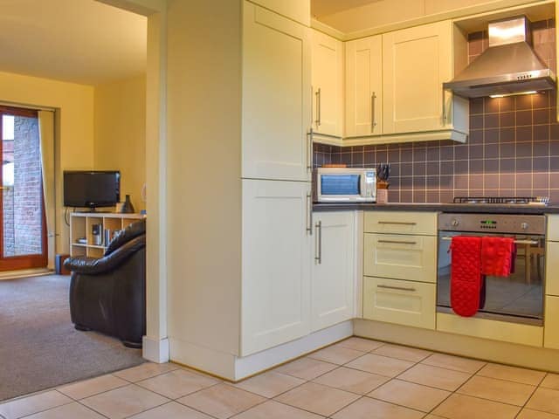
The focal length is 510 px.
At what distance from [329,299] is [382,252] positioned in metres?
0.50

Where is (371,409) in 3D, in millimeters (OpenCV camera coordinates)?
(425, 924, 2336)

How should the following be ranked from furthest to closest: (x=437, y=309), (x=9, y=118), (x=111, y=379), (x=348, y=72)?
(x=9, y=118) → (x=348, y=72) → (x=437, y=309) → (x=111, y=379)

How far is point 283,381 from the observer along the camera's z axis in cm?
269

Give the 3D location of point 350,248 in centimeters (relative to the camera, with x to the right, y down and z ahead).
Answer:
(49, 27, 352)

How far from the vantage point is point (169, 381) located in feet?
8.81

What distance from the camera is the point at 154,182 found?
3016 mm

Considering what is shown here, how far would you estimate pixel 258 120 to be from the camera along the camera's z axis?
2.71m

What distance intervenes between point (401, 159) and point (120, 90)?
421 cm

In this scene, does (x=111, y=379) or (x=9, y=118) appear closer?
(x=111, y=379)

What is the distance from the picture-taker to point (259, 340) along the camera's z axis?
108 inches

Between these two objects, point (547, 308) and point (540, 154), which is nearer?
point (547, 308)

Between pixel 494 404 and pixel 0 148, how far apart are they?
6.25 metres

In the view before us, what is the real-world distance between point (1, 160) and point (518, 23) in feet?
19.5

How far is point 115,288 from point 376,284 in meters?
1.73

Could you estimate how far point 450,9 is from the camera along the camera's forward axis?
384cm

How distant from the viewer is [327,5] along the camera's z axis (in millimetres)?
4250

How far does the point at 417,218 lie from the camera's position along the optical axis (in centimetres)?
329

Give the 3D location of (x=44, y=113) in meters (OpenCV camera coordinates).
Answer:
(-3.06, -1.26, 6.62)

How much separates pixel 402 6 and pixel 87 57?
3401mm

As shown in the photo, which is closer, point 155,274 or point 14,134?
point 155,274

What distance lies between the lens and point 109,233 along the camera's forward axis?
244 inches

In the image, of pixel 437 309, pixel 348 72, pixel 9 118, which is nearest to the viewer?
pixel 437 309
